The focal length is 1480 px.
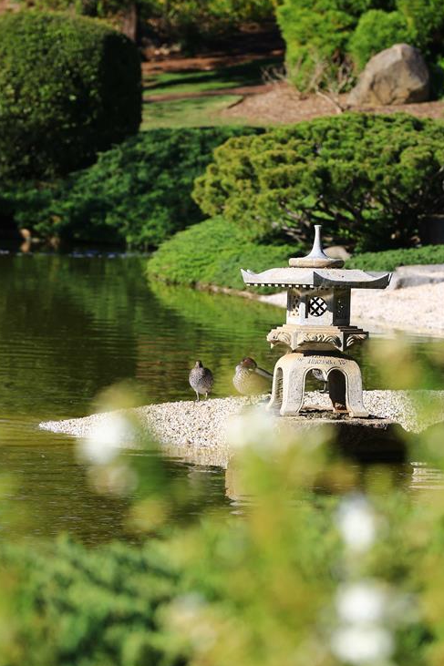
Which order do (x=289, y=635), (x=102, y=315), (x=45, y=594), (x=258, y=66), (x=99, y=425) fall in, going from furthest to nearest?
(x=258, y=66)
(x=102, y=315)
(x=99, y=425)
(x=45, y=594)
(x=289, y=635)

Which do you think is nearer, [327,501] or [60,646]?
[60,646]

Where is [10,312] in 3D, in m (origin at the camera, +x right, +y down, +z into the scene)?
(-3.32, -0.33, 23.32)

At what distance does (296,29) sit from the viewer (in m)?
47.1

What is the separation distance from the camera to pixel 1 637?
370 centimetres

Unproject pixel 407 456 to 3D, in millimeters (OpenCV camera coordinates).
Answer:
(1558, 1039, 12427)

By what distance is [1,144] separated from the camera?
127ft

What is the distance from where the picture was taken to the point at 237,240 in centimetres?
3016

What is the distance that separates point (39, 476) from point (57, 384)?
486 cm

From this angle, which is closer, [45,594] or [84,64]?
[45,594]

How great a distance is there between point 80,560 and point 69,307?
1992 cm

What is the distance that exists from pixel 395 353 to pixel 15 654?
176 cm

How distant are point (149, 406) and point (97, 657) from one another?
34.7 ft

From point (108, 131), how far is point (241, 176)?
12.4m

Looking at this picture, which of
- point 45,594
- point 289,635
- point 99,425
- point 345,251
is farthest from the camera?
point 345,251

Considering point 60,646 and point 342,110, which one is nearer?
point 60,646

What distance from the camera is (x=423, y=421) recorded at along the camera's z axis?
3.98 metres

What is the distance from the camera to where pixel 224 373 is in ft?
56.2

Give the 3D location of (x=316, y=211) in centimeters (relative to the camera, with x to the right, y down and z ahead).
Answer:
(202, -259, 3162)

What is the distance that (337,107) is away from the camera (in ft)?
147

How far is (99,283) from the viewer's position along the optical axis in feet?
92.6

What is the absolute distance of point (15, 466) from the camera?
1172 centimetres

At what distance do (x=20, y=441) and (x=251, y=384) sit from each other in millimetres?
2413
